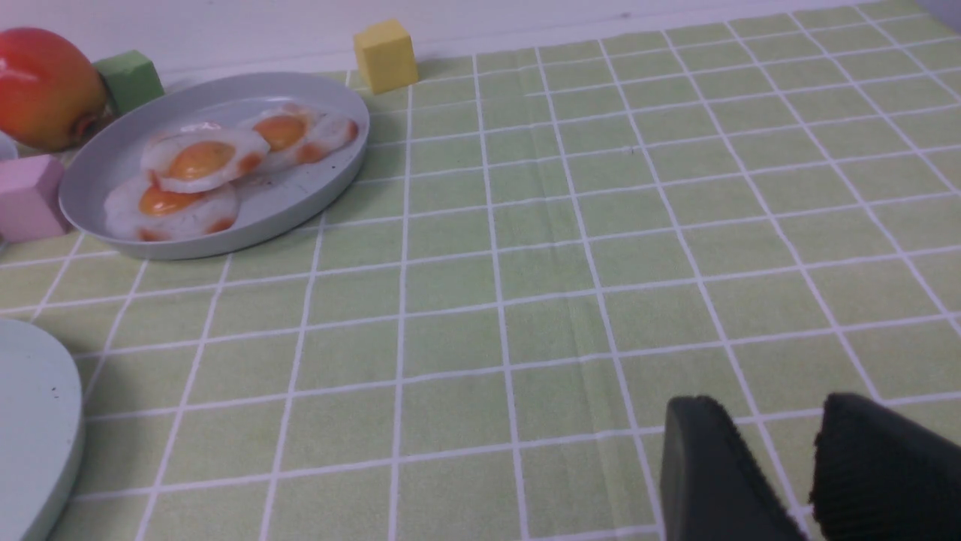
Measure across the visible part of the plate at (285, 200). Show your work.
Actual size ≈ 18.6 cm
Edges: (65, 215), (368, 120)
Size in pixels = sqrt((368 - 65)^2 + (215 - 120)^2) = 318 px
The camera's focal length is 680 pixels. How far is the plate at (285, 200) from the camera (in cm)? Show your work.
Distance = focal length * actual size / size in pixels = 680 * 18.6 / 318 = 39.8 cm
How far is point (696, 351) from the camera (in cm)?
29.8
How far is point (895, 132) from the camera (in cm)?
39.9
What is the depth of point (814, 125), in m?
0.413
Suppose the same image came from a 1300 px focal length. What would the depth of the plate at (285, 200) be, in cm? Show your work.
Distance = focal length * actual size / size in pixels = 1300 * 18.6 / 318 = 76.0 cm
